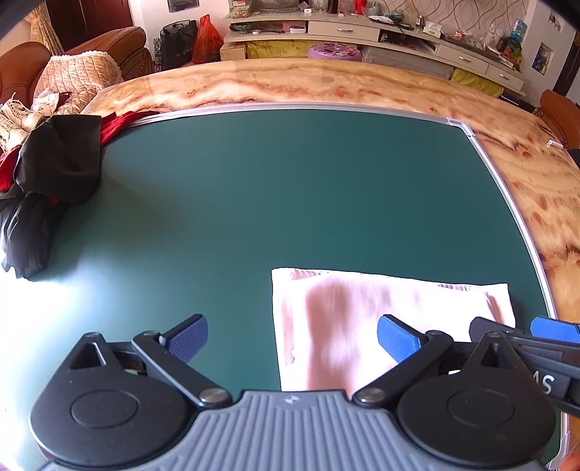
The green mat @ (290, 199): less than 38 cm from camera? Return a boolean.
true

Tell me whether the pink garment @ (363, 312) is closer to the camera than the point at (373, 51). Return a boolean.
true

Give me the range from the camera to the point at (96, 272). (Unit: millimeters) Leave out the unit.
246

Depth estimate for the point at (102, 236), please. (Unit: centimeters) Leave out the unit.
27.0

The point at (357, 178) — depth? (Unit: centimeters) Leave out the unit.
31.5

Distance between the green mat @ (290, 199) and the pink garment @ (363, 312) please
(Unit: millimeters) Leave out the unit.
150

